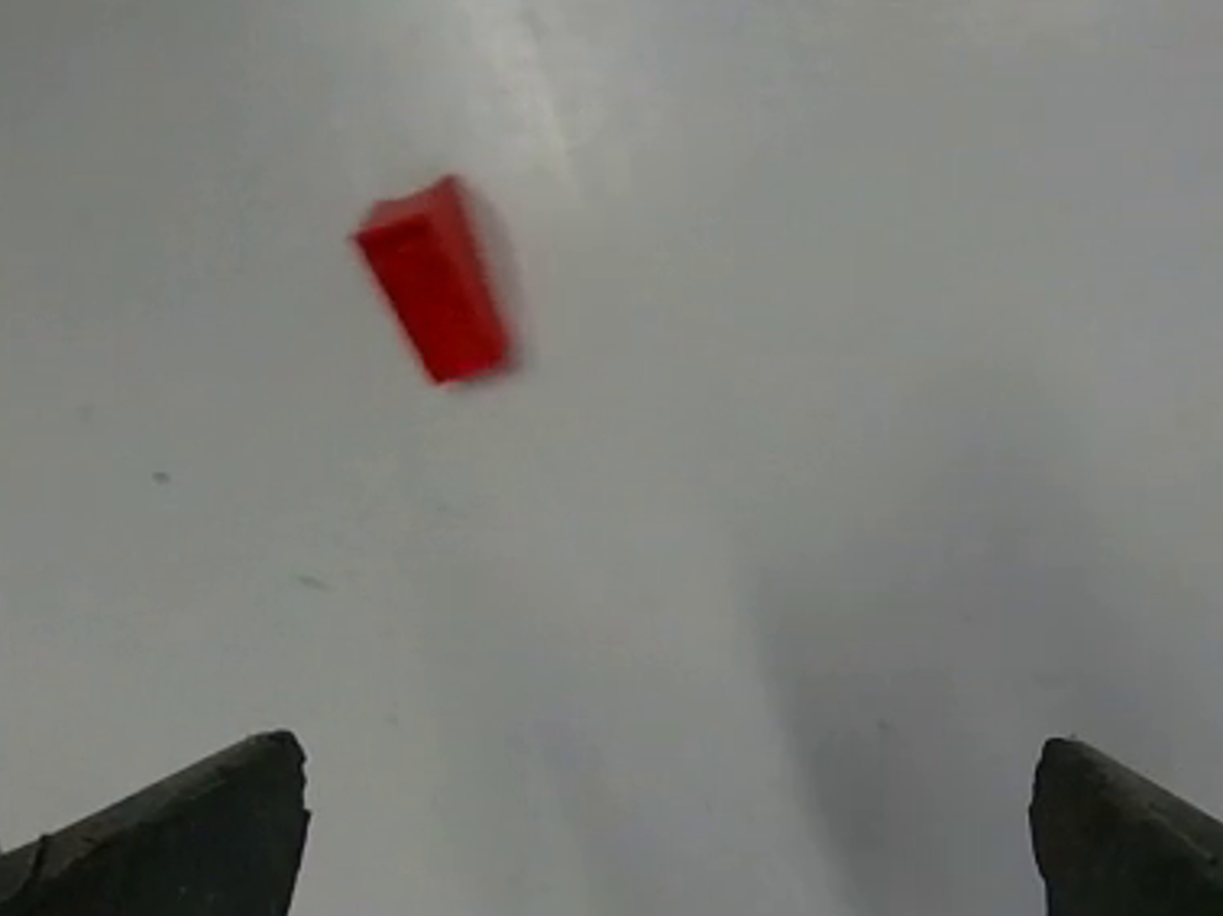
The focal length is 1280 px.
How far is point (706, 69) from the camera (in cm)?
22.3
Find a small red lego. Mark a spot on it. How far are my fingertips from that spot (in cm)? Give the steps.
Where the fingertips would meet: pixel (663, 766), depth ≈ 14.9 cm
Small red lego: pixel (418, 244), depth ≈ 22.8 cm
Forward = object depth − fingertip depth = 22.8 − 14.9 = 7.9 cm
Right of the fingertips ≈ -4.7 cm
Down from the fingertips ≈ -8.4 cm
Straight-line distance = √(forward² + right² + down²) = √(7.9² + (-4.7)² + (-8.4)²) = 12.5 cm
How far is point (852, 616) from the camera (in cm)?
24.9
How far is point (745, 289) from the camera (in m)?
0.234
